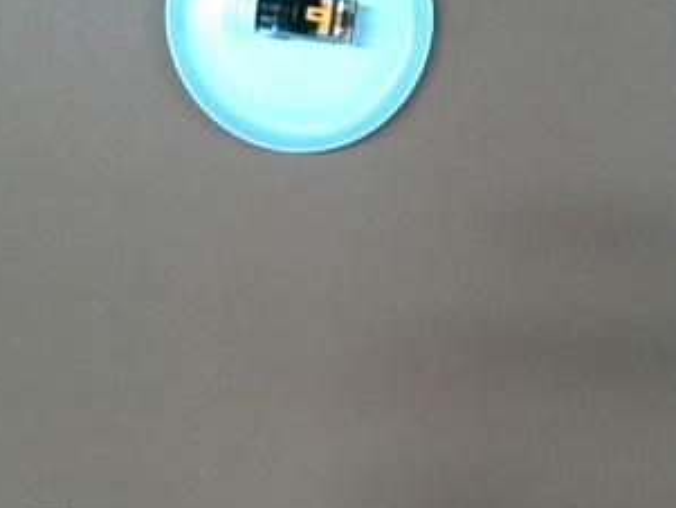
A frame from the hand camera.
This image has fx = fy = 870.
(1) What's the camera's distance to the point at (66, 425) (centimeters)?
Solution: 69.5 centimeters
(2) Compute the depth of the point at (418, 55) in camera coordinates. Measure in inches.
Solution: 23.8 inches
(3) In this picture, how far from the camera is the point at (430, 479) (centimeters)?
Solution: 68.2 centimeters
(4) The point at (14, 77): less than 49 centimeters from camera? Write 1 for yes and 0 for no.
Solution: 0
